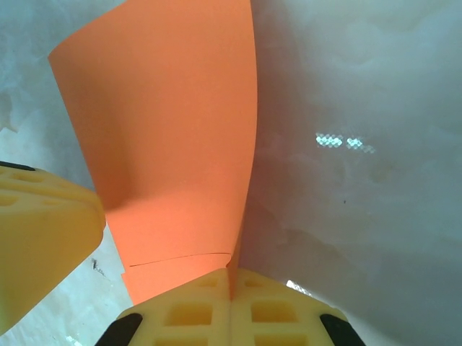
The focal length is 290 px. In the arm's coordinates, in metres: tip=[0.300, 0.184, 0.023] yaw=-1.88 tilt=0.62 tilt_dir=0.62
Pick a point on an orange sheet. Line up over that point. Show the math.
Orange sheet: pixel (156, 78)
Going straight down, the gripper lands at: (254, 265)
Error right in the picture ≈ -0.040 m
Error up in the picture ≈ 0.072 m
Picture right, in the arm's axes = (cos(yaw), sin(yaw)) = (cos(-1.88), sin(-1.88)) = (-0.304, -0.953)
Picture up, in the arm's axes = (-sin(yaw), cos(yaw)) = (0.953, -0.304)
Move = error right · picture right + error up · picture up = -0.040 · (-0.304, -0.953) + 0.072 · (0.953, -0.304) = (0.081, 0.016) m
Target = tip + move = (0.300, 0.184) + (0.081, 0.016) = (0.381, 0.200) m
Length of the move = √(0.081² + 0.016²) = 0.083 m
Lined up to begin with (within 0.02 m)? 0.083 ≥ 0.02, so no
